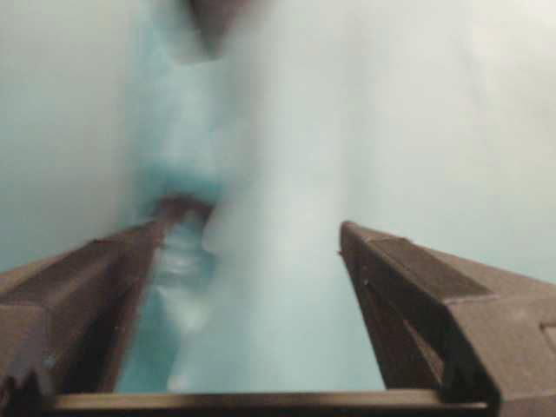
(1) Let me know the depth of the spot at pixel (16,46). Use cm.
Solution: 27.0 cm
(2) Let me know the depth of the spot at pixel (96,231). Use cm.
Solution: 21.7 cm
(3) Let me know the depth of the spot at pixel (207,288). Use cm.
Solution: 21.5 cm
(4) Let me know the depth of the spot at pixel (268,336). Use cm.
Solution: 20.9 cm
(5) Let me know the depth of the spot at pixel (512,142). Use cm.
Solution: 31.4 cm
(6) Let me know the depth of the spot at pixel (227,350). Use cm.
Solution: 20.2 cm
